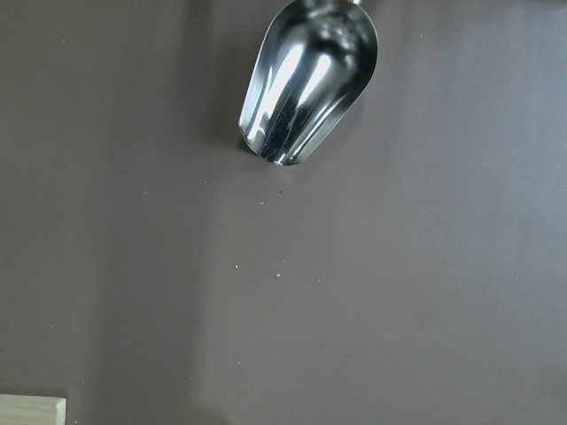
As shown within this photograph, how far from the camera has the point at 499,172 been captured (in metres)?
0.392

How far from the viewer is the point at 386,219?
1.263 ft

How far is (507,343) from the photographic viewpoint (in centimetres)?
38.9

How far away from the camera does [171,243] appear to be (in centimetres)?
37.4

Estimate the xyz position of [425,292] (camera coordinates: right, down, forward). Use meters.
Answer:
(0.133, 0.077, 0.386)

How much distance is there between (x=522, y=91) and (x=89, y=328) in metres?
0.463

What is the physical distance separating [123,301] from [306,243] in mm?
174

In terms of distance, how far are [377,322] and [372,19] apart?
285 mm

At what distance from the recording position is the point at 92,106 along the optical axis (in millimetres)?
373

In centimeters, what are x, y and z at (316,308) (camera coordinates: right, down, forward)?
(3.0, 9.0, 38.0)

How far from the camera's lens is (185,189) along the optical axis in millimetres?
375

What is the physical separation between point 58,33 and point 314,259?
31.3 cm

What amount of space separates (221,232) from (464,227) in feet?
0.753

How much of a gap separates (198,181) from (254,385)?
7.66 inches

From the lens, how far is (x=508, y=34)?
0.395m

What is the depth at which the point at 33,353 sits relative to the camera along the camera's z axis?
1.199ft

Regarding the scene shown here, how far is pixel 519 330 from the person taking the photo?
39.0 cm

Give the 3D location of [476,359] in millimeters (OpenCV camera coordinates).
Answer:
(181, 141, 387)
